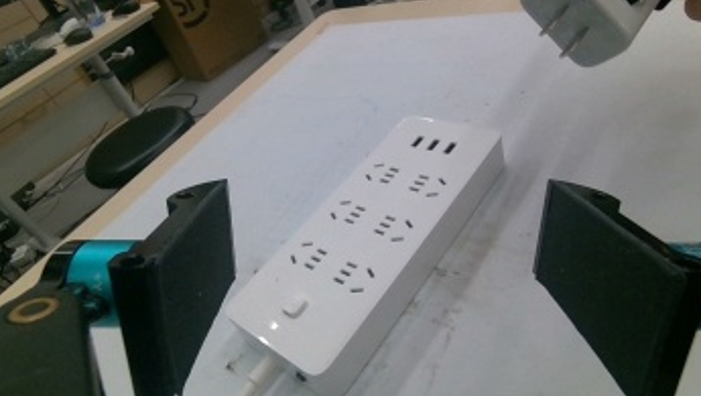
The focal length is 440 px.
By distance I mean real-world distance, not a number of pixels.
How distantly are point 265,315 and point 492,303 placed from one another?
13.3 cm

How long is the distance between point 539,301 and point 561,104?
0.20 metres

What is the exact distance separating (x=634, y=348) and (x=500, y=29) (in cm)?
49.8

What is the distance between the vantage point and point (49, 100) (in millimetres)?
1819

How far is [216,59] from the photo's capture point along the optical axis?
270.2cm

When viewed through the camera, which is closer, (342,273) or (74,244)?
(74,244)

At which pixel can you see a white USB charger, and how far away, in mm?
(592, 9), 179 mm

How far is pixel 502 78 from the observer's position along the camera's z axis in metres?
0.43

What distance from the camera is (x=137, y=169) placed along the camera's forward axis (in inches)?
42.67

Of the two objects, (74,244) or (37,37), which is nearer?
(74,244)

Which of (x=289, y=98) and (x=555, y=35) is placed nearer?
(x=555, y=35)

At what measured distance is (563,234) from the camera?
9.9 cm

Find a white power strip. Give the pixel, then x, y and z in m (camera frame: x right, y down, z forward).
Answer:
[372, 254], at (0.014, 0.035, 0.270)

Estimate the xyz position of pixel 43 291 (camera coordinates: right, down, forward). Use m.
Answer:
(-0.048, 0.015, 0.068)

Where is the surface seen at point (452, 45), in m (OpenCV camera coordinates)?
(0.117, -0.176, 0.511)

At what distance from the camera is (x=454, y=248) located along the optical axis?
0.29 meters

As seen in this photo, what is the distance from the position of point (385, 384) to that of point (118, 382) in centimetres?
18.3

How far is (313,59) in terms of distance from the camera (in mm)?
597

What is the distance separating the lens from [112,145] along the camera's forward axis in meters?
1.19
